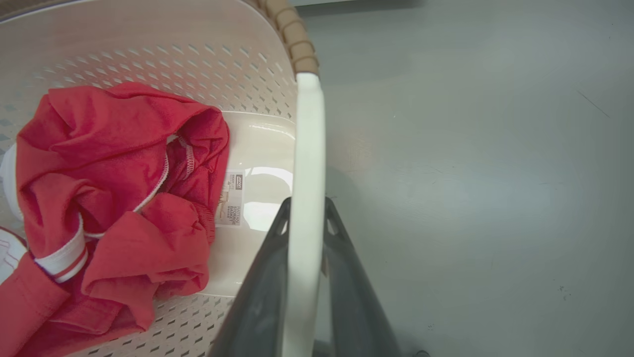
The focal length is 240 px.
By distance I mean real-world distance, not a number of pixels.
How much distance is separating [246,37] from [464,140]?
0.282 metres

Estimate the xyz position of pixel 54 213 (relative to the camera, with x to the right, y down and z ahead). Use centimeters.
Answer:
(-15.8, 1.1, 14.2)

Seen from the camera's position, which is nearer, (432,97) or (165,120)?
(165,120)

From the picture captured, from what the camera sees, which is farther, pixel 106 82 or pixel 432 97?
pixel 432 97

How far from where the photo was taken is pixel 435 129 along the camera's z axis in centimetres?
31.4

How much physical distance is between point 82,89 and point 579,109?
0.526 m

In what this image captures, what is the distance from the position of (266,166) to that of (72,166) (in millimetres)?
139

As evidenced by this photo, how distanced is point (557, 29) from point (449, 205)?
0.943ft

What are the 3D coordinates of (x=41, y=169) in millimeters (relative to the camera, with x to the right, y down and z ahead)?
(-179, -17, 153)

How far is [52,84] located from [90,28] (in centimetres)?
7.6

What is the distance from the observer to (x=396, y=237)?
1.025 ft

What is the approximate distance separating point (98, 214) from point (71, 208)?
0.048 ft

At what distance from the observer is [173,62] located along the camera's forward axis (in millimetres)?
188

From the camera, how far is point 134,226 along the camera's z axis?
15.5 centimetres

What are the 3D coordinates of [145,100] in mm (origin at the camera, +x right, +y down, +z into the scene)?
(-128, -72, 182)

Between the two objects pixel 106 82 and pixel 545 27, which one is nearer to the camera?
pixel 106 82

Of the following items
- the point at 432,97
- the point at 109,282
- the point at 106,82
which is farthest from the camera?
the point at 432,97

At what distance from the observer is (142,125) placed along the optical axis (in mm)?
177

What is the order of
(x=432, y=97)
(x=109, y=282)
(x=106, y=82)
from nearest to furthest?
(x=109, y=282)
(x=106, y=82)
(x=432, y=97)

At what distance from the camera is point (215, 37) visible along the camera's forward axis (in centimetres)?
16.4

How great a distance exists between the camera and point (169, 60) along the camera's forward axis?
0.187 m

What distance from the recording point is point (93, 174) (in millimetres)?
168

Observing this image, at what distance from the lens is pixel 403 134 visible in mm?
312
